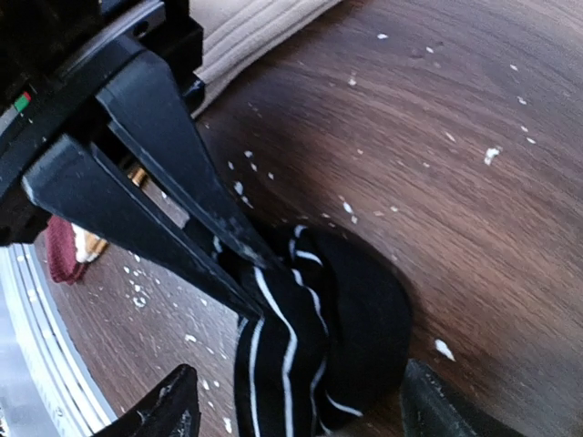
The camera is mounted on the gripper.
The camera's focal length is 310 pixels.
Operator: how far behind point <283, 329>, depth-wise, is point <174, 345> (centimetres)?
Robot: Roughly 5.0 cm farther from the camera.
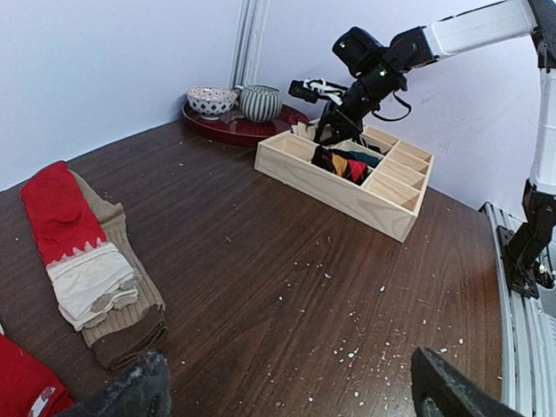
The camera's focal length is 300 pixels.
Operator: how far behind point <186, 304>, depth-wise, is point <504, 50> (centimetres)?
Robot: Roughly 18.4 cm farther from the camera.
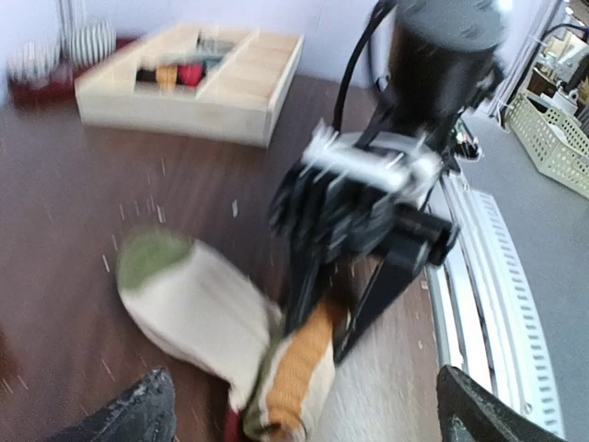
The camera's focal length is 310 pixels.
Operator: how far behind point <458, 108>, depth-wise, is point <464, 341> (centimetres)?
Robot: Roughly 8.0 cm farther from the camera.
